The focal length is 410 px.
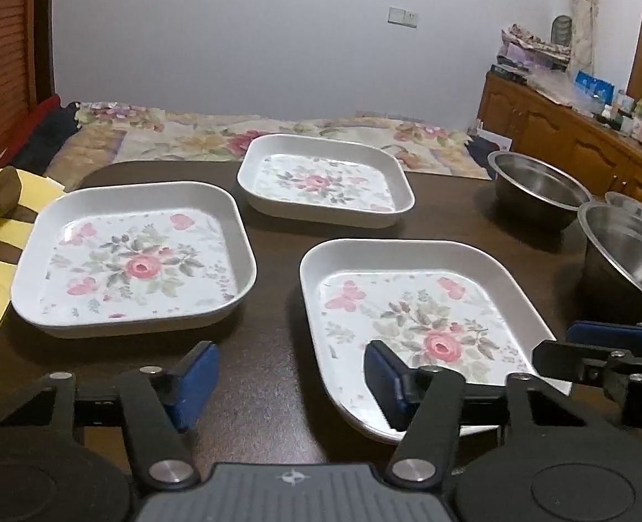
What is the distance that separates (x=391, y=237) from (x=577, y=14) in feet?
7.344

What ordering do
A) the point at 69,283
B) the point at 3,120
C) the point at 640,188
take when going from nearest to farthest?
the point at 69,283 < the point at 3,120 < the point at 640,188

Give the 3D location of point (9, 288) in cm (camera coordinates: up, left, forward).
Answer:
(-3.2, 33.7, 35.0)

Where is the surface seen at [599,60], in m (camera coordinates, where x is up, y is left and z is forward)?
(1.056, -1.515, 1.625)

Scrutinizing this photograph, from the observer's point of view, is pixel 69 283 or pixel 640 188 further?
pixel 640 188

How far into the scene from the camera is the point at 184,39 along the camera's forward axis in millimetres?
1775

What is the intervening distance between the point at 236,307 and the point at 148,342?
0.186ft

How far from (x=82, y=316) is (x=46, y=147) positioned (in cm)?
92.4

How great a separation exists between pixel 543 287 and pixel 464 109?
2254 millimetres

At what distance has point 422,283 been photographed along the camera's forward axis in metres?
0.267

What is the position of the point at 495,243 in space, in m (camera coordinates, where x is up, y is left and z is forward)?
(0.015, -0.158, 0.349)

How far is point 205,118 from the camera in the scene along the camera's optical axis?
1315 millimetres

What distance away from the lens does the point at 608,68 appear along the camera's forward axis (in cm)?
157.5

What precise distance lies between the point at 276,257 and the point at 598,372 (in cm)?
21.2

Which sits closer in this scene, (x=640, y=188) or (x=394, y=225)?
(x=394, y=225)

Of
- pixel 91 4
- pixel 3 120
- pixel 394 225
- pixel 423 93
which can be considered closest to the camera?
pixel 394 225

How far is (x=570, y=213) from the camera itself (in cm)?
34.8

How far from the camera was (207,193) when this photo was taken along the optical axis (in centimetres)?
30.0

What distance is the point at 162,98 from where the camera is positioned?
1.935m

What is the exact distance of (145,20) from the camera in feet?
5.463

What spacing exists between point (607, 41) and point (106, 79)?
2.688m

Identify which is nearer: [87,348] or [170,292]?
[87,348]

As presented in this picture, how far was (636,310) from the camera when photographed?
0.729 feet
